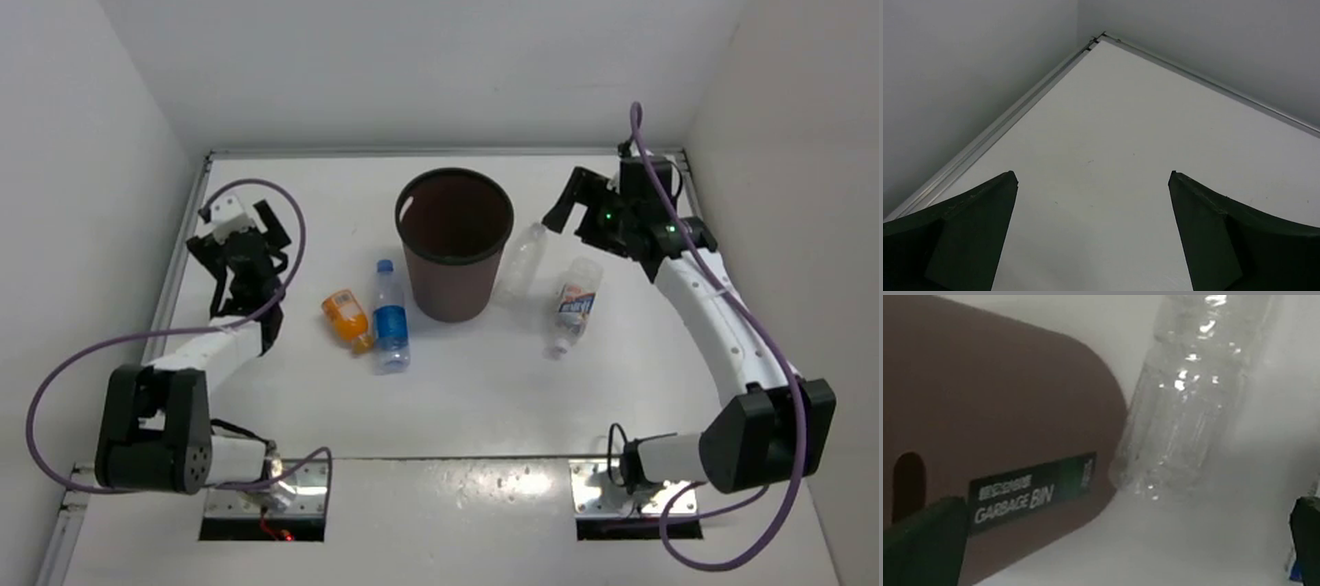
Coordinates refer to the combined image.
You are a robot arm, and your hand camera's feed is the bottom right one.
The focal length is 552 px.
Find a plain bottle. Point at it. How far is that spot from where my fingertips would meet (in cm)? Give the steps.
Where the fingertips would meet: pixel (1128, 507), depth ≈ 14.9 cm
Plain bottle: pixel (1206, 358), depth ≈ 33.4 cm
Forward = object depth − fingertip depth = 33.4 − 14.9 = 18.5 cm
Right of the fingertips ≈ 4.4 cm
Down from the fingertips ≈ -6.3 cm
Distance = √(forward² + right² + down²) = √(18.5² + 4.4² + (-6.3)²) = 20.0 cm
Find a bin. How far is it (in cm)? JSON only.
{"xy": [892, 435], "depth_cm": 19.1}
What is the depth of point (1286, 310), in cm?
34.5
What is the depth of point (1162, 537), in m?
0.389
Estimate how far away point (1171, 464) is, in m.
0.354
